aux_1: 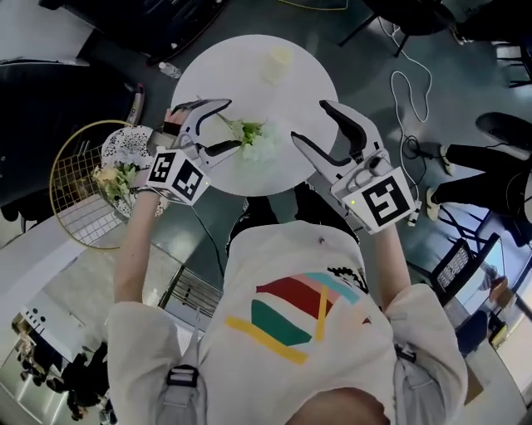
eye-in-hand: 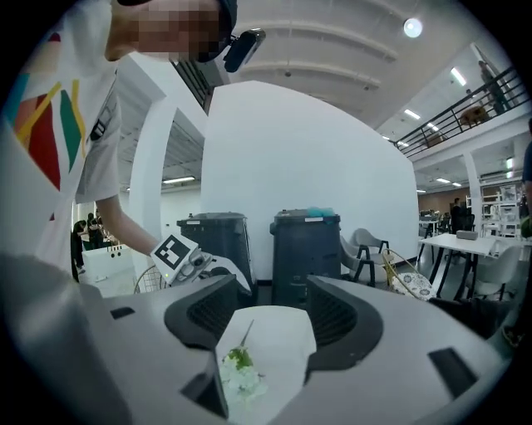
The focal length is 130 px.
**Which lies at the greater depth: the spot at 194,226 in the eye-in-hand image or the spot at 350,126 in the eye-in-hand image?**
The spot at 350,126 in the eye-in-hand image.

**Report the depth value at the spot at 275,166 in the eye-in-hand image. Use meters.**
1.70 m.

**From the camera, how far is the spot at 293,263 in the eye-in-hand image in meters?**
0.93 m.

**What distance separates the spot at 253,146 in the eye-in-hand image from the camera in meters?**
1.71 m.

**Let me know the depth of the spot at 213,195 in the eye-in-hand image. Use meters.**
1.75 m.

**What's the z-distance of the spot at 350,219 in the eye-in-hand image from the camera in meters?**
1.66 m.

